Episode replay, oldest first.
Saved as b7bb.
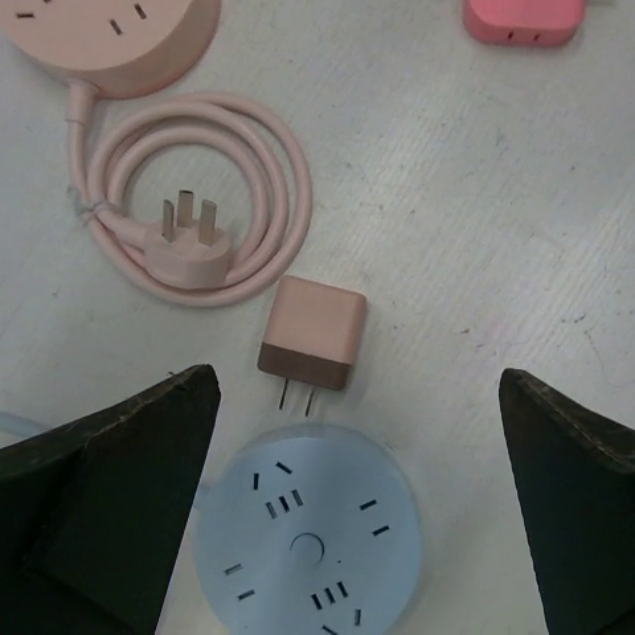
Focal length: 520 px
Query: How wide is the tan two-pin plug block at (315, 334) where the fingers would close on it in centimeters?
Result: I'd estimate 4.2 cm.
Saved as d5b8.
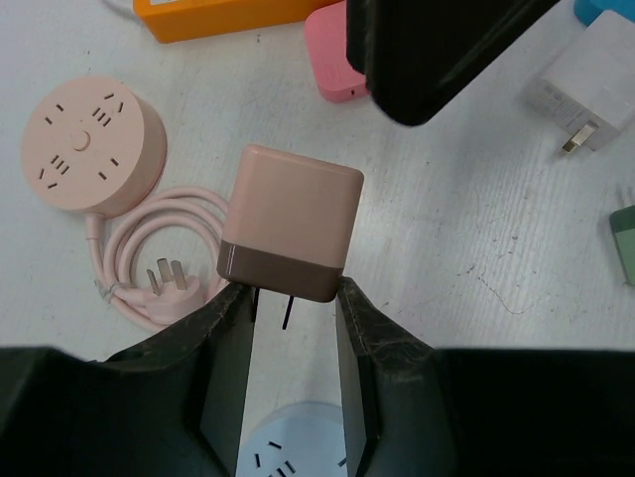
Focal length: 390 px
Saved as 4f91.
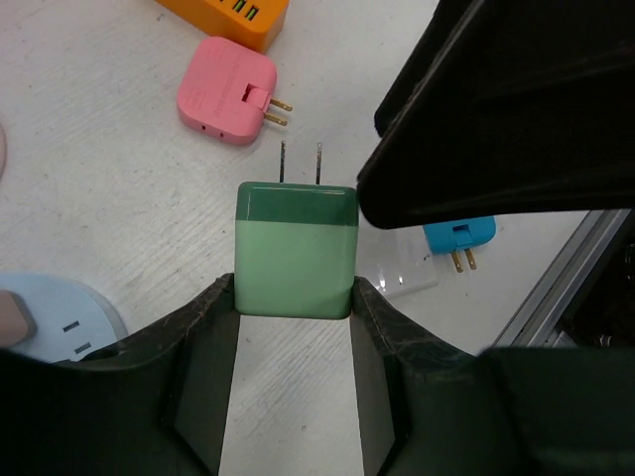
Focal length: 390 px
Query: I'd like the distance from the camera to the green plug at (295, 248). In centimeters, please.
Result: Its depth is about 12.7 cm.
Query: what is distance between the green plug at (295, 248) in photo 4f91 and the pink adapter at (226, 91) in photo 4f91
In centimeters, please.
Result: About 17.4 cm.
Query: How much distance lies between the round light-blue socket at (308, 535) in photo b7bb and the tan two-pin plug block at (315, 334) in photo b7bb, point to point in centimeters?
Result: Around 8.8 cm, point to point.
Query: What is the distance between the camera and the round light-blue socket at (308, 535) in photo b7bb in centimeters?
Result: Approximately 22.7 cm.
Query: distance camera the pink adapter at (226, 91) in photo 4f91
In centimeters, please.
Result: Depth: 25.8 cm.
